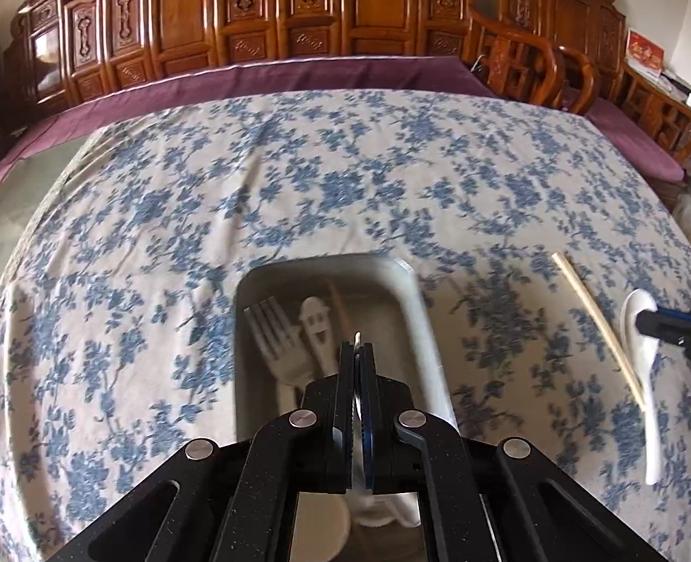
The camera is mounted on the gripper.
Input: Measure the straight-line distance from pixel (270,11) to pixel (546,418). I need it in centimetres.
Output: My estimate is 126.4 cm.
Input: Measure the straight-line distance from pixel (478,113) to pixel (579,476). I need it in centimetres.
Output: My estimate is 54.3 cm.
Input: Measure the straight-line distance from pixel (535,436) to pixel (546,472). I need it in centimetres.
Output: My estimate is 19.8 cm.
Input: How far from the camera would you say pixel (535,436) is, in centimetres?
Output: It's 20.6 cm away.
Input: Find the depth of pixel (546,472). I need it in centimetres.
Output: I'd estimate 5.4 cm.
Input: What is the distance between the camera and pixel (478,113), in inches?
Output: The depth is 19.3 in.
